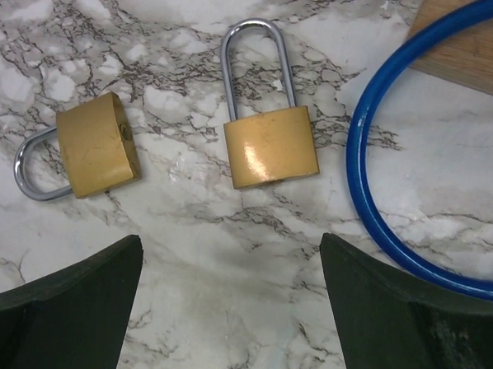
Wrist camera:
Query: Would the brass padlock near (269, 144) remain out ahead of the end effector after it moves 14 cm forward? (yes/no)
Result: No
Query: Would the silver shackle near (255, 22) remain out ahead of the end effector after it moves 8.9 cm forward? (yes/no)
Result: Yes
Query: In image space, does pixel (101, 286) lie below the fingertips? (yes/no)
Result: Yes.
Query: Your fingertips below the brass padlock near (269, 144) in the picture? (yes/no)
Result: Yes.
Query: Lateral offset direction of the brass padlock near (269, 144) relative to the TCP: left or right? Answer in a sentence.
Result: Relative to the gripper, the brass padlock near (269, 144) is on the right.
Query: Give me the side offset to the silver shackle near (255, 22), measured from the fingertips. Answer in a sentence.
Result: The TCP must translate sideways to align with the silver shackle near (255, 22), by 0.015 m right.
